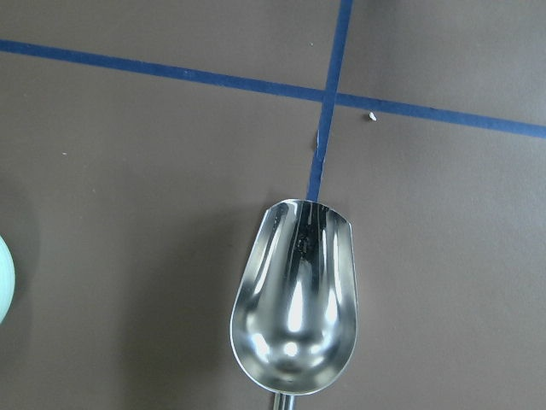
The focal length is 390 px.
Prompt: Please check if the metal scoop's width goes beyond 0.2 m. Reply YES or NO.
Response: NO.

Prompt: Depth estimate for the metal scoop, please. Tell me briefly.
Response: About 0.31 m from the camera.

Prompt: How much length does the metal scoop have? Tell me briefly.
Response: close to 0.15 m

